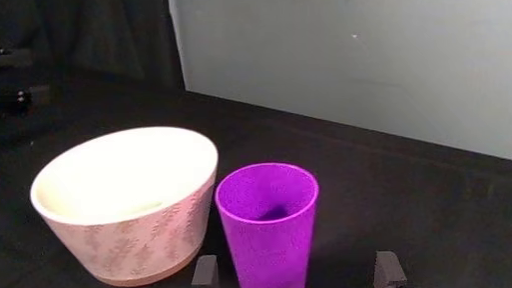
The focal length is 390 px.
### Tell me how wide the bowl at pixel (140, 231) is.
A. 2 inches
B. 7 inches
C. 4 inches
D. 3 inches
C.

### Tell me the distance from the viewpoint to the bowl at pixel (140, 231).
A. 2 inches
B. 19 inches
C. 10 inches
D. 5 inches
C.

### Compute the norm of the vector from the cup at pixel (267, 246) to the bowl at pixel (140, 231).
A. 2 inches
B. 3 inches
B.

